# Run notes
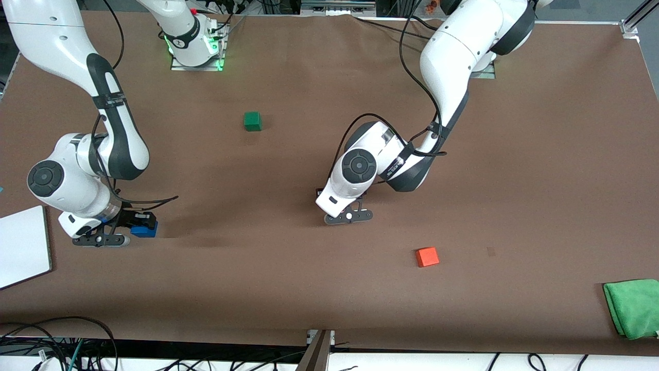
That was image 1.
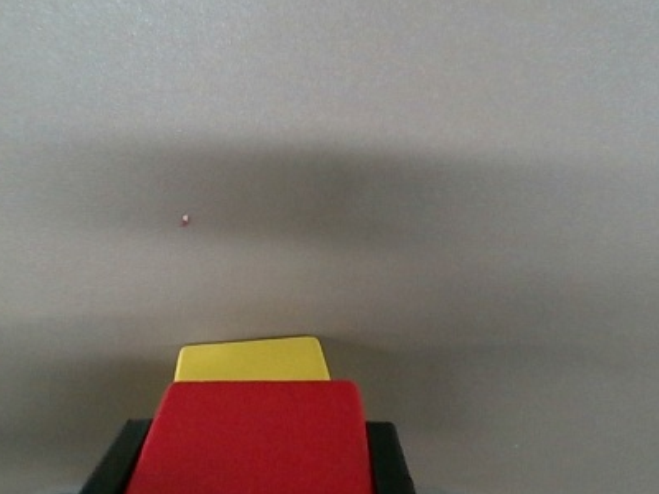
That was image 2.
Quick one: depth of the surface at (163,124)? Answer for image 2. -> approximately 8.0 inches
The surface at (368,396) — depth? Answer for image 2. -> approximately 9.6 inches
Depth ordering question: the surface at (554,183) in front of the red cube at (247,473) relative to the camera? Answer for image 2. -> nope
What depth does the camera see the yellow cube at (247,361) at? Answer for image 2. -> approximately 8.5 inches
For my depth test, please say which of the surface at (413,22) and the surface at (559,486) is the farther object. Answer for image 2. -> the surface at (559,486)
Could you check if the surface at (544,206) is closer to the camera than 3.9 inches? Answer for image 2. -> nope
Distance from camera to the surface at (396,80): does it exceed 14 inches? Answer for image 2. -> nope
